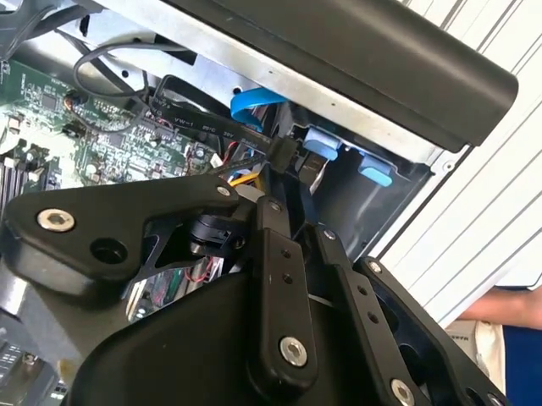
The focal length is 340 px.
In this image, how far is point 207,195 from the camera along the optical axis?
105mm

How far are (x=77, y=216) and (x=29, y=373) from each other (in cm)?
40.2

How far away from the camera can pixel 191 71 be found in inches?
7.58

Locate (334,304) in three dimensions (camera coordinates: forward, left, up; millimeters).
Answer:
(91, -17, -28)

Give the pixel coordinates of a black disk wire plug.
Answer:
(283,153)

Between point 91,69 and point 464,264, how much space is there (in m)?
0.45

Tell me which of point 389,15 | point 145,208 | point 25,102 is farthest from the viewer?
point 25,102

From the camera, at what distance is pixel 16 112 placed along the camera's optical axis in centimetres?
28.4

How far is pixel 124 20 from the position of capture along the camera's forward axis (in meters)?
0.18

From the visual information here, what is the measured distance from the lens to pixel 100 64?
0.27 meters

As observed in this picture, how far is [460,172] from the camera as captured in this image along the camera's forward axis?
34.2 cm

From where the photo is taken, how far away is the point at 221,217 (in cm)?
10.6

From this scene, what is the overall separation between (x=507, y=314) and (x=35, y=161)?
0.69 m

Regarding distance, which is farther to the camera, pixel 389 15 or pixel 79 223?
pixel 389 15

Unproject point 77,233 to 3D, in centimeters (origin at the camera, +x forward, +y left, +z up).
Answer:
(6.8, 3.9, -0.6)

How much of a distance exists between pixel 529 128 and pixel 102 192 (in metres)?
0.38

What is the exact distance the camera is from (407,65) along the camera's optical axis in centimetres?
12.8

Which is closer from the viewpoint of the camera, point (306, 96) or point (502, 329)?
point (306, 96)
